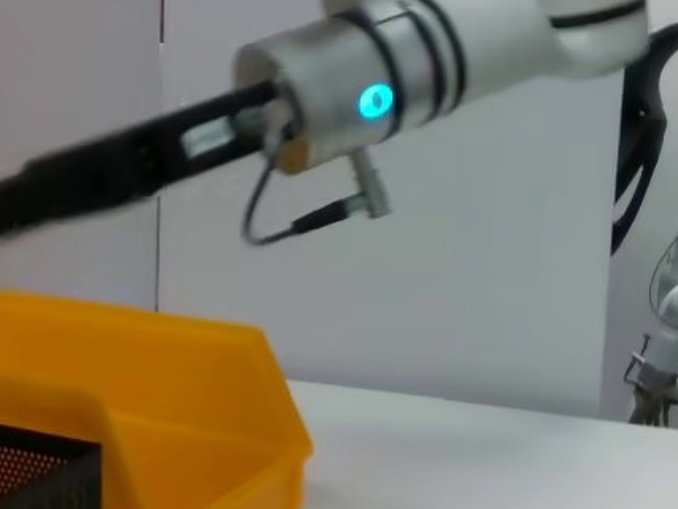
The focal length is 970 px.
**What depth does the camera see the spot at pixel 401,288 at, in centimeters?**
85.1 centimeters

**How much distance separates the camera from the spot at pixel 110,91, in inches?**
33.9 inches

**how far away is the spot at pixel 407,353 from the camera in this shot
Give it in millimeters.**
858 millimeters

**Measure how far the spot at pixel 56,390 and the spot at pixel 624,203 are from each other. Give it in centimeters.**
191.0 centimeters

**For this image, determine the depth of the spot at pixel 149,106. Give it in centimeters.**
86.3 centimeters

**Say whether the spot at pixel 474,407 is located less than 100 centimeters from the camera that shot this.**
yep

